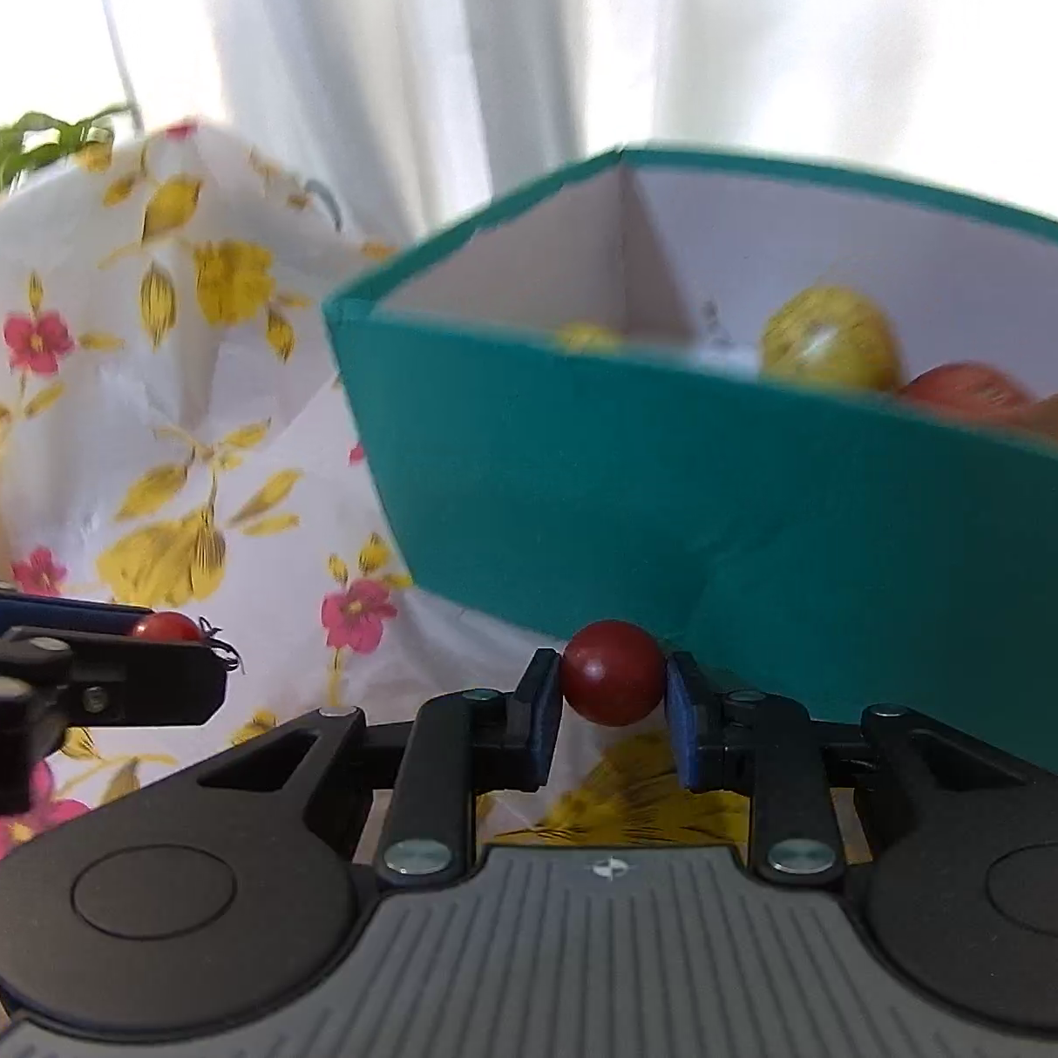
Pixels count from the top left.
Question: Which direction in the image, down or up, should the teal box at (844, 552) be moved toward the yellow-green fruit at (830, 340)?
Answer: up

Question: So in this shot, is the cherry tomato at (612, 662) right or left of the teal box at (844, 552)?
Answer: left

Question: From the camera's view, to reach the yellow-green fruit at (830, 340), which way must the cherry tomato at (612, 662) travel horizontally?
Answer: right

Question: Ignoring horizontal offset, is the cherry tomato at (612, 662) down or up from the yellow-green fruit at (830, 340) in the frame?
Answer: down

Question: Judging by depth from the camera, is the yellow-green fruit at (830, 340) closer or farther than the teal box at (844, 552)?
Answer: farther

